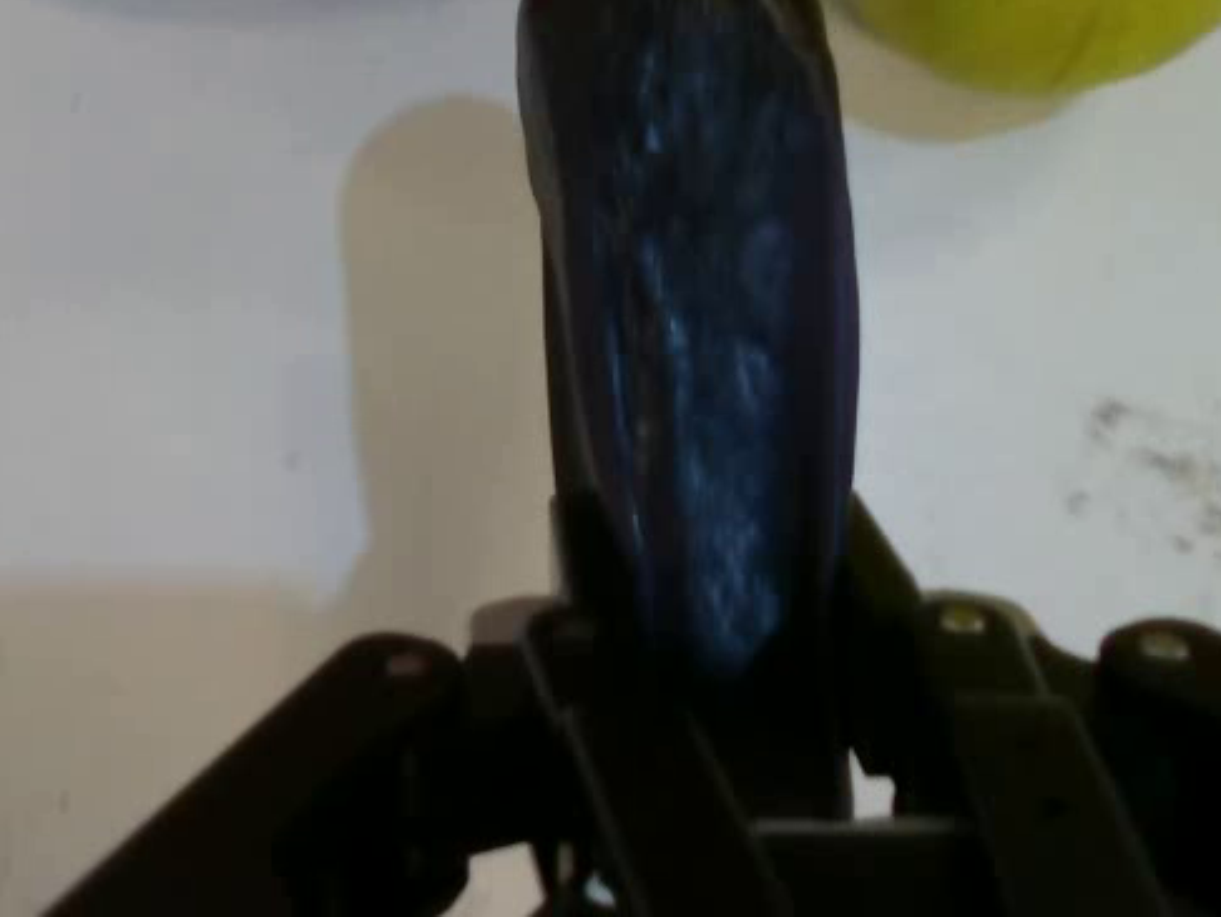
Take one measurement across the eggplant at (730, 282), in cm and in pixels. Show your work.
True size ≈ 3.2 cm
Opposite edges: (548, 301), (855, 270)
Size in the image = √((855 - 548)² + (301 - 270)²) = 309 px
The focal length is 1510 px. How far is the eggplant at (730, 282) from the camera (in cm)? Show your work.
Distance from the camera = focal length · true size / size in the image = 1510 · 3.2 / 309 = 15.6 cm
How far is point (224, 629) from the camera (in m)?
0.281
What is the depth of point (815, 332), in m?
0.156
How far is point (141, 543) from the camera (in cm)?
28.3
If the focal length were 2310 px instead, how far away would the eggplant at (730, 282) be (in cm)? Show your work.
Distance from the camera = focal length · true size / size in the image = 2310 · 3.2 / 309 = 23.9 cm
